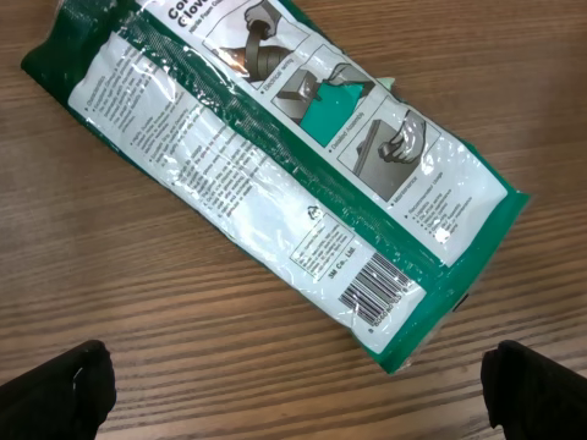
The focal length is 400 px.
Camera distance of the package?
a. 4.5 centimeters b. 21.3 centimeters c. 46.3 centimeters d. 9.8 centimeters
b
how wide would u say the barcode is
a. 1.1 centimeters b. 3.4 centimeters c. 2.0 centimeters d. 0.6 centimeters
b
depth of the barcode
a. 41.8 centimeters b. 7.1 centimeters c. 23.2 centimeters d. 12.8 centimeters
c
dist the package at (x=209, y=84) to the barcode at (x=380, y=285)?
a. 8.2 centimeters b. 14.7 centimeters
b
